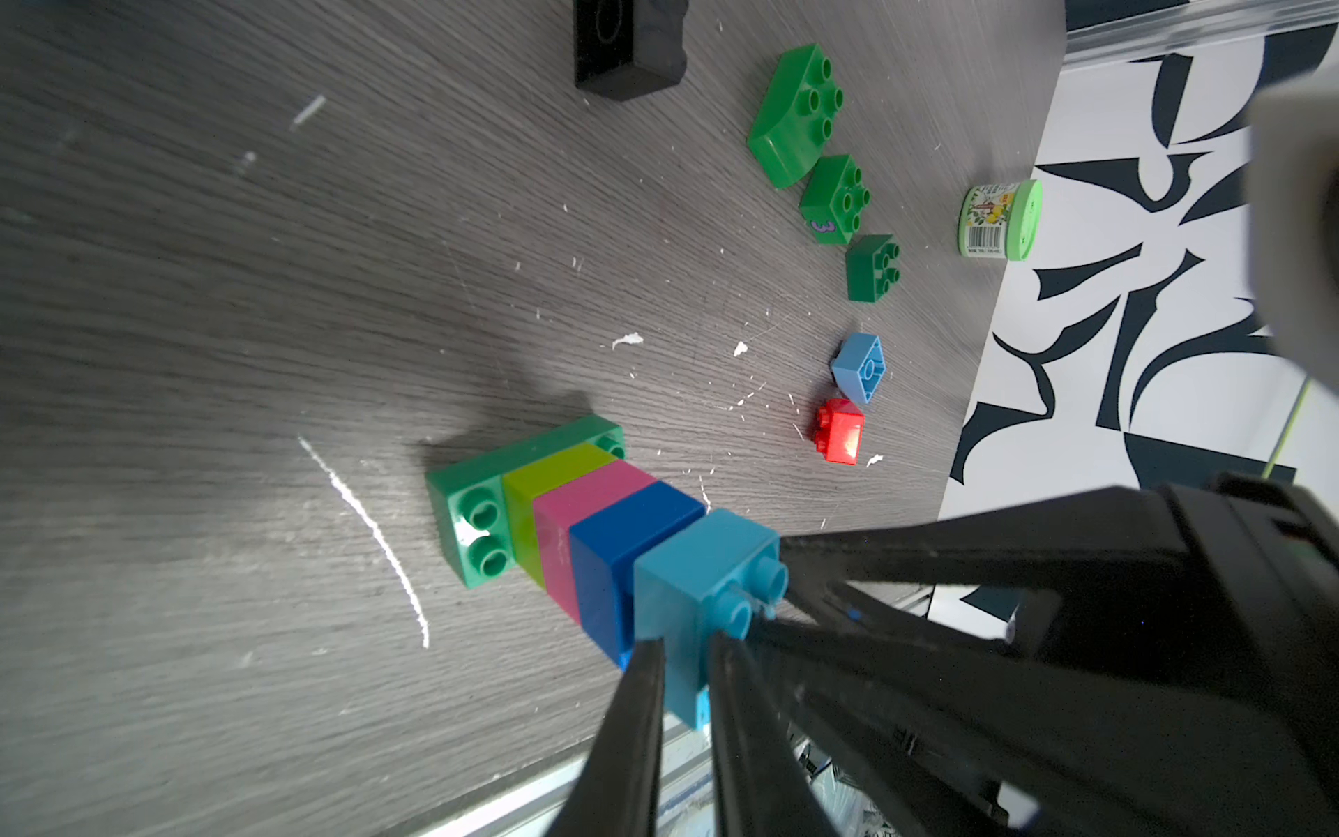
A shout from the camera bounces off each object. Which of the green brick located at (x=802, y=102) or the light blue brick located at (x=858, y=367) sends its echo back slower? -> the light blue brick
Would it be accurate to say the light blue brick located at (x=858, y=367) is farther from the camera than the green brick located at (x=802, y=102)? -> yes
